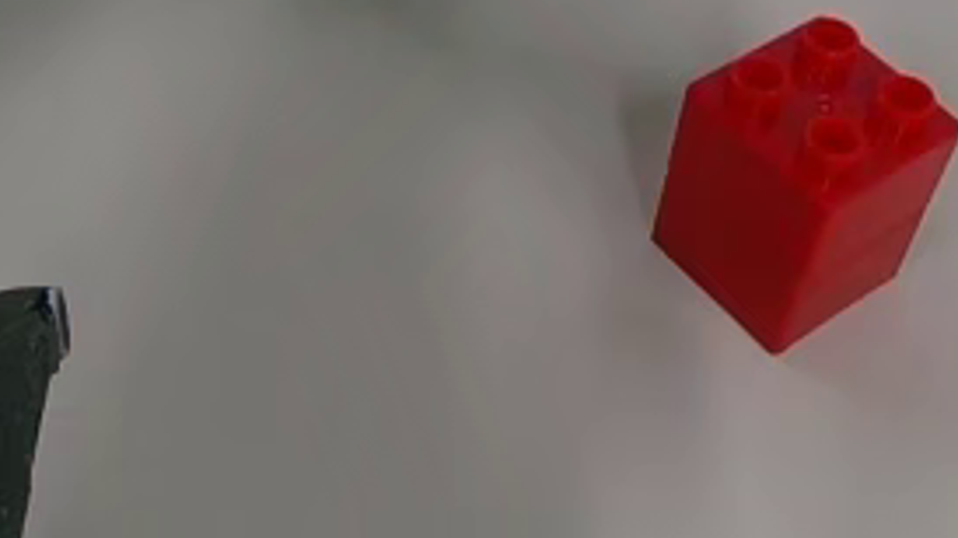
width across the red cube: 2.0 inches.
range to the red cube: 8.1 inches.
